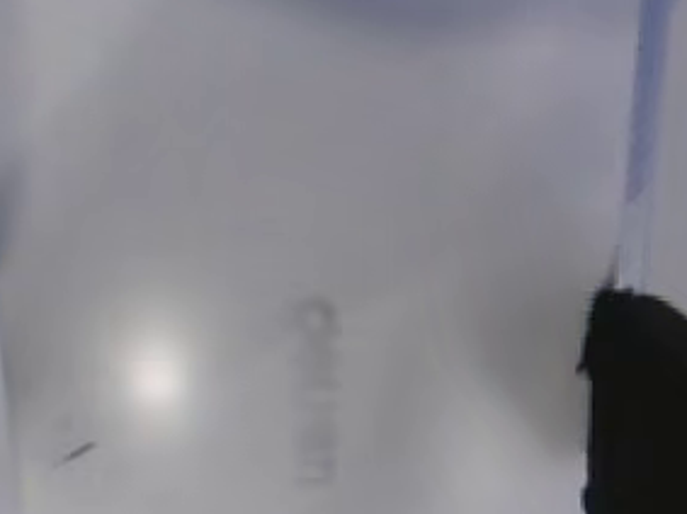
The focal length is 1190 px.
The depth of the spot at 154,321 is 0.12 m.
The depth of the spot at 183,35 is 0.11 m.
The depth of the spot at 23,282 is 0.12 m.
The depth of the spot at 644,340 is 0.11 m.
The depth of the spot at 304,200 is 0.12 m.
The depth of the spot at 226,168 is 0.11 m.
